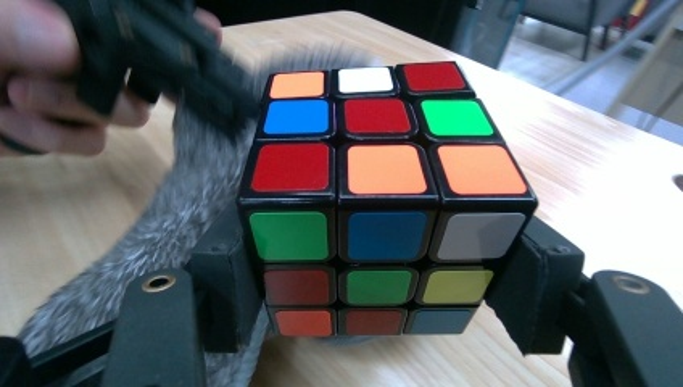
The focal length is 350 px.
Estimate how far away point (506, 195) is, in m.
0.07
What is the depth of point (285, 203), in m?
0.06
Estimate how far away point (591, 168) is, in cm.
32.6
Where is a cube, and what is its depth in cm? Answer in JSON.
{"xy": [379, 170], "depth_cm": 6.9}
